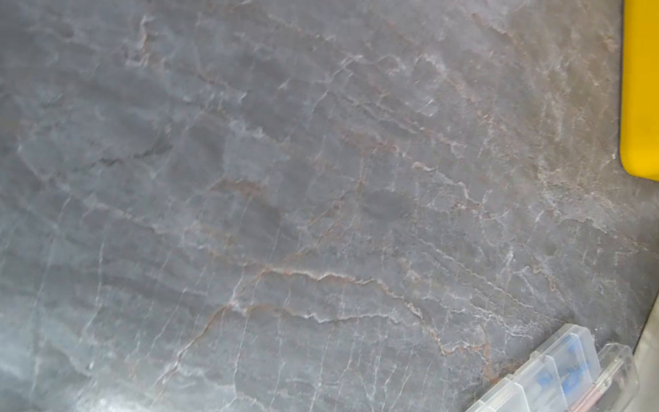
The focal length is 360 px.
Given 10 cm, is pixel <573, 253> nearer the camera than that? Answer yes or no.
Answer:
no
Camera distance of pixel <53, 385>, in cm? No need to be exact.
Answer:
roughly 15 cm
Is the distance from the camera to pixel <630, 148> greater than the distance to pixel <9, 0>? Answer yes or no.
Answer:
yes
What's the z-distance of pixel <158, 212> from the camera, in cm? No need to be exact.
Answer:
roughly 17 cm
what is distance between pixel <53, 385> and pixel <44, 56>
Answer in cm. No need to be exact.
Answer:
roughly 12 cm
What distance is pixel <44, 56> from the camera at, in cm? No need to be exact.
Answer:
roughly 16 cm
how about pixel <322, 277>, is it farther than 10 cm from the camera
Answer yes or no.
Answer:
yes
